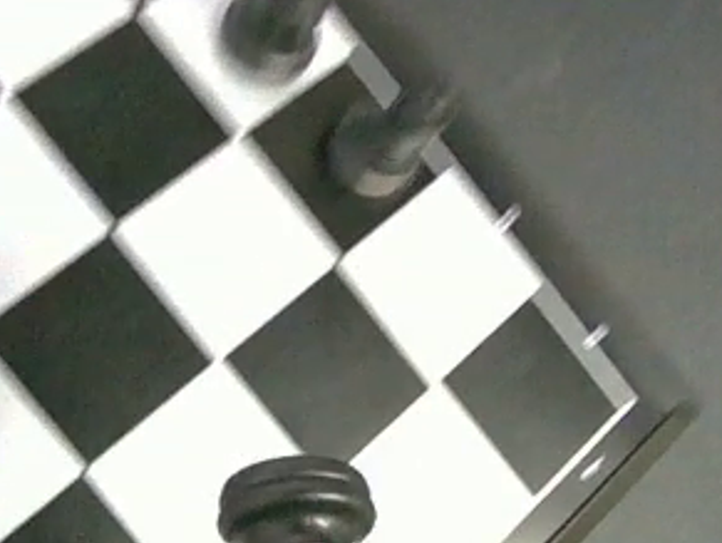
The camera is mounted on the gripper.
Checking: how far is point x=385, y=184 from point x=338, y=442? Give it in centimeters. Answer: 5.1 cm
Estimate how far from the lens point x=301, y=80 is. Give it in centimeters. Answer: 19.9 cm
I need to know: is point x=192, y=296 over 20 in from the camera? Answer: No
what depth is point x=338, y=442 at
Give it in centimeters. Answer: 18.8 cm
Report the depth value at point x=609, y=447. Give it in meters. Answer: 0.209 m
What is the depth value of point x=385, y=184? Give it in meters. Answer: 0.194 m
